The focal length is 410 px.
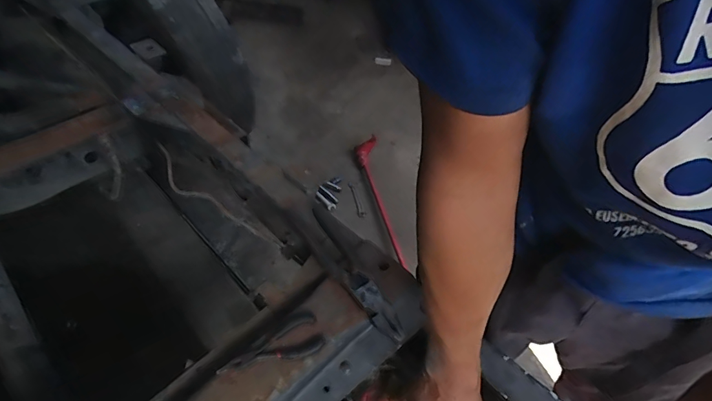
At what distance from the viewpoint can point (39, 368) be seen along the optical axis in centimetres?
77.8

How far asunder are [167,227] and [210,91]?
15.19 inches

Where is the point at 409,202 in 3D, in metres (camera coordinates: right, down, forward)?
(0.179, 0.008, 1.370)

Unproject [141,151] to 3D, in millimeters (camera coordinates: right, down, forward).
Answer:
(-414, -95, 796)

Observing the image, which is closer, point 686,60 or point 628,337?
point 686,60

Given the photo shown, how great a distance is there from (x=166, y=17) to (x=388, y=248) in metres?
0.921

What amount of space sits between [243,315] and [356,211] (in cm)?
60.3

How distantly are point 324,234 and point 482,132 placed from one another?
35.7 centimetres

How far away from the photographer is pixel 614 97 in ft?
0.718

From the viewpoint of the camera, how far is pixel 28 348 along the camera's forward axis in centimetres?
77.6

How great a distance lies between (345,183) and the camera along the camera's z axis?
153.0cm

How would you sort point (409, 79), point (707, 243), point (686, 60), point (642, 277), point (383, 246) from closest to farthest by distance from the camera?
point (686, 60) < point (707, 243) < point (642, 277) < point (383, 246) < point (409, 79)

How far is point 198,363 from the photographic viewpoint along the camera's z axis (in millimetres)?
485

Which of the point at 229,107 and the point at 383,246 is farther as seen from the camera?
the point at 383,246

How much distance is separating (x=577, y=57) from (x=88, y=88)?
54.36 inches

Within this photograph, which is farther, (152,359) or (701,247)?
(152,359)

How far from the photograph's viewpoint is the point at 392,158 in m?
1.537

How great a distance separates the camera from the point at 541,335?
54.6cm

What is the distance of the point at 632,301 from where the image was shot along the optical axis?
440 mm

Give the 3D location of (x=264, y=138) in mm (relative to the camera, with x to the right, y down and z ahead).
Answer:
(-359, -243, 1624)

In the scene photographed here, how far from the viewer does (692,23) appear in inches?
6.78

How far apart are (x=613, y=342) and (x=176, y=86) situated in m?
0.856

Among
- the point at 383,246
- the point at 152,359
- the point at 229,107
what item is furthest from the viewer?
the point at 383,246
